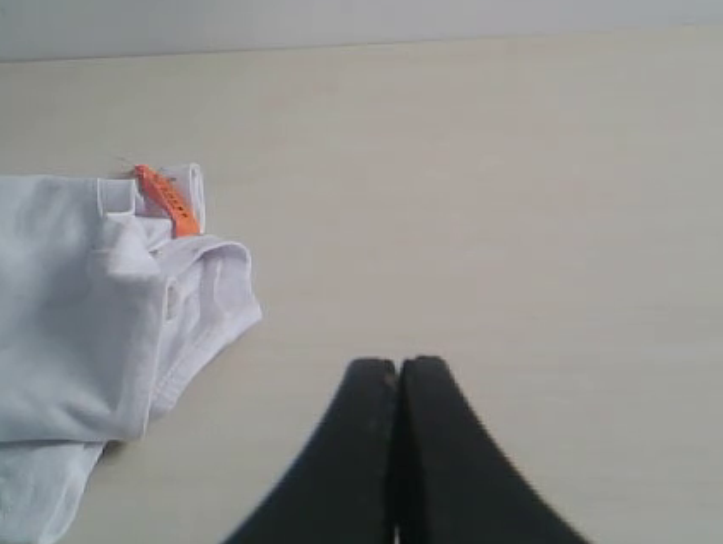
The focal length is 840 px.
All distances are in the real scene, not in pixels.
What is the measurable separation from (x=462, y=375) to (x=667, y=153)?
0.221 meters

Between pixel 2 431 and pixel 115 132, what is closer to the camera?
pixel 2 431

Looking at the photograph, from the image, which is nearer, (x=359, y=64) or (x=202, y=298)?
(x=202, y=298)

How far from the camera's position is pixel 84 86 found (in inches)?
25.83

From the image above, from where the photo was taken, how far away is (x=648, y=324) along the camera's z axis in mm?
384

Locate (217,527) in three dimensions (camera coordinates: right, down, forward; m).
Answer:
(-0.052, 0.093, 0.323)

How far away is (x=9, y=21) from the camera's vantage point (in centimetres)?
69.4

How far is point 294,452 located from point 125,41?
471mm

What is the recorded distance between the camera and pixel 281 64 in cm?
65.2

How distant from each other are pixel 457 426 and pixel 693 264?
352 mm

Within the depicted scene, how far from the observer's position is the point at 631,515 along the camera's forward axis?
30.9cm

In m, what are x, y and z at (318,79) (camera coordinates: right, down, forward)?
(-0.032, -0.144, 0.623)

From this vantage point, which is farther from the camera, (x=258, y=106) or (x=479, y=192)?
(x=258, y=106)

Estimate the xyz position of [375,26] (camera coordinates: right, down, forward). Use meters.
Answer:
(0.011, -0.197, 0.661)

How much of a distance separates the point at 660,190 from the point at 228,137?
280 millimetres

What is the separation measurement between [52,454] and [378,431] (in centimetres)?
28.0

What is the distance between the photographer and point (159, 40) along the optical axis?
2.274 feet

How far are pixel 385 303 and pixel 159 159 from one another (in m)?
0.218

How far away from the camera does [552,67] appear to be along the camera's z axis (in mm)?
601

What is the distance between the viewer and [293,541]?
0.076 metres

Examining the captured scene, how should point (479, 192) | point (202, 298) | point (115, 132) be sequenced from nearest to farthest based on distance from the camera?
1. point (202, 298)
2. point (479, 192)
3. point (115, 132)

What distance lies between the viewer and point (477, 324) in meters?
0.393

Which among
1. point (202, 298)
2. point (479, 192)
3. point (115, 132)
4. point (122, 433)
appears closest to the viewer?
point (122, 433)
